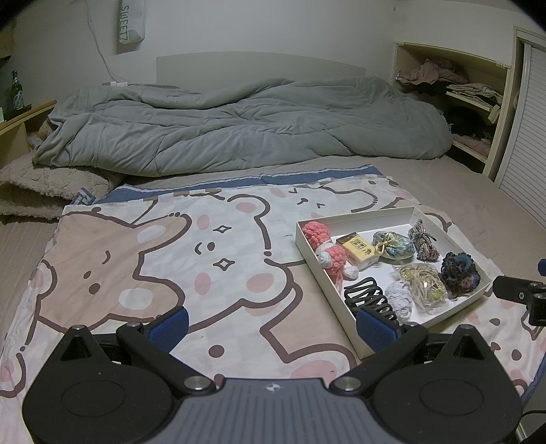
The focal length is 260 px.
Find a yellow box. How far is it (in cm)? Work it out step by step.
Position in the image: (358, 251)
Endpoints: (342, 236), (373, 264)
Size in pixels = √((373 - 342)² + (264 - 236)²) = 42 px
Physical size ≈ 7.8 cm
Distance = focal length × physical size / size in pixels = 260 × 7.8 / 42 = 48.3 cm
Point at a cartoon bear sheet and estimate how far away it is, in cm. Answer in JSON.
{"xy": [153, 259], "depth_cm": 43.9}
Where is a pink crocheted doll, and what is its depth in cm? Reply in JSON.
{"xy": [327, 252], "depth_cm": 38.0}
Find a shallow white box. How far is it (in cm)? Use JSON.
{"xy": [307, 246], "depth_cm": 43.0}
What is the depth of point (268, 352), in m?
0.314
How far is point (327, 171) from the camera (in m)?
0.771
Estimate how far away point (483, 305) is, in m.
0.359
